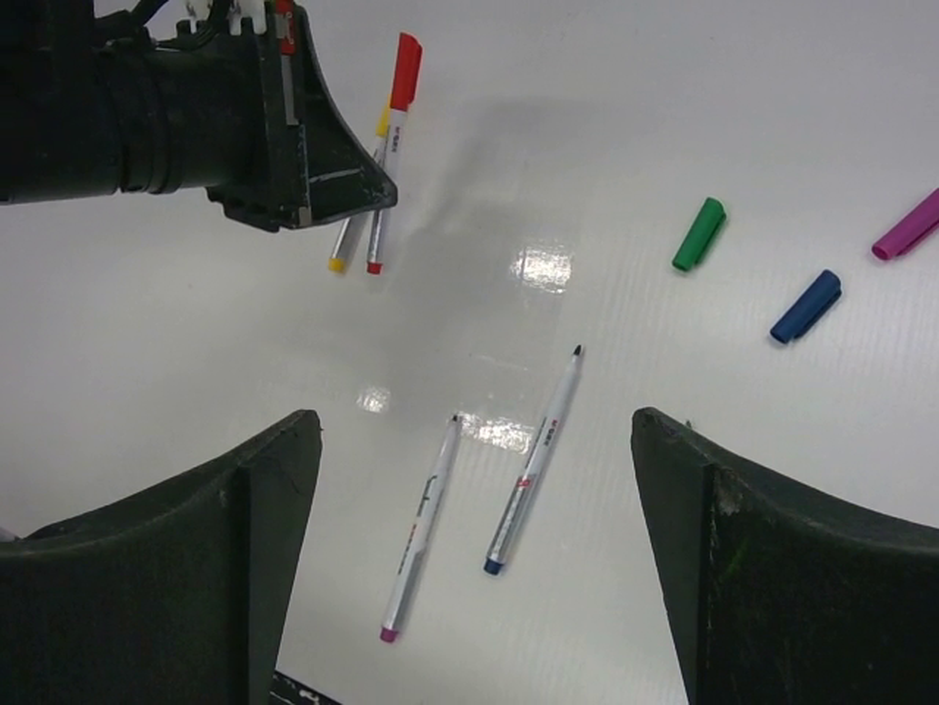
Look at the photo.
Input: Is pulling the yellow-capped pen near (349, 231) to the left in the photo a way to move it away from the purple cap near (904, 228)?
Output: yes
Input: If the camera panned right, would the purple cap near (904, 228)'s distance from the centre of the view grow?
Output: no
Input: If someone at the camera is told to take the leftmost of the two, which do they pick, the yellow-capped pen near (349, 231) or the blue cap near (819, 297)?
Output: the yellow-capped pen
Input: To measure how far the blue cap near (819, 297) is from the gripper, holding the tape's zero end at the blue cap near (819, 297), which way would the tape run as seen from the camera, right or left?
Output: left
